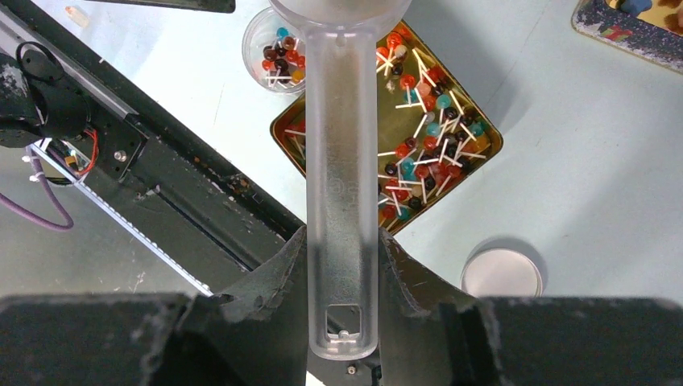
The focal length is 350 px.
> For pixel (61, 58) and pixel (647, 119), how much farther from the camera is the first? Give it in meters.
0.097 m.
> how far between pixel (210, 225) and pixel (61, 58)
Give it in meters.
0.291 m.
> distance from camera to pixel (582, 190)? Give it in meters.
0.363 m.
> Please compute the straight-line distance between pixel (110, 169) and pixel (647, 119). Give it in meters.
0.617 m.
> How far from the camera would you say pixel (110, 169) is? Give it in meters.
0.445 m.
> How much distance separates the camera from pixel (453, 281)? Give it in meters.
0.396 m.
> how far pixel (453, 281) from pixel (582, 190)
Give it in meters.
0.167 m.
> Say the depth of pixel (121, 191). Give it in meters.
0.451 m.
